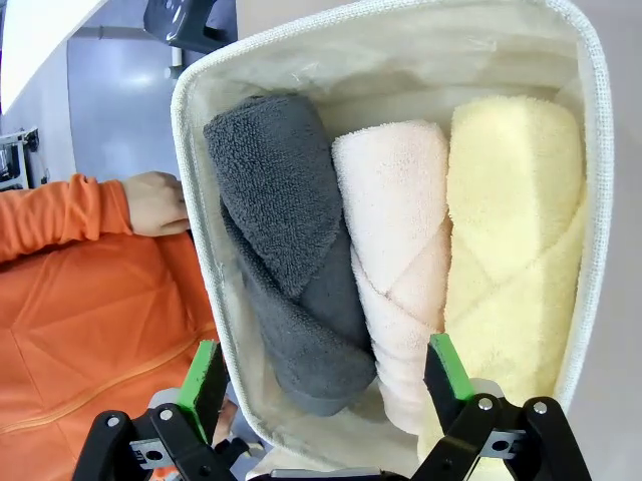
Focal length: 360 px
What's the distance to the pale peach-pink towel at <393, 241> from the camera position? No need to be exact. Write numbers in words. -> two hundred one millimetres
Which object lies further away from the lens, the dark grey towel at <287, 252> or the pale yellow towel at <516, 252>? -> the dark grey towel
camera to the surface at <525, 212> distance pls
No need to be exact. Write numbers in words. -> one hundred fifty-one millimetres
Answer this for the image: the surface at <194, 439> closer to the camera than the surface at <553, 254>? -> yes
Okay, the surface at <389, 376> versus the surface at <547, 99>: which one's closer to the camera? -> the surface at <547, 99>
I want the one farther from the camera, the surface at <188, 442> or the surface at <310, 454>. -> the surface at <310, 454>
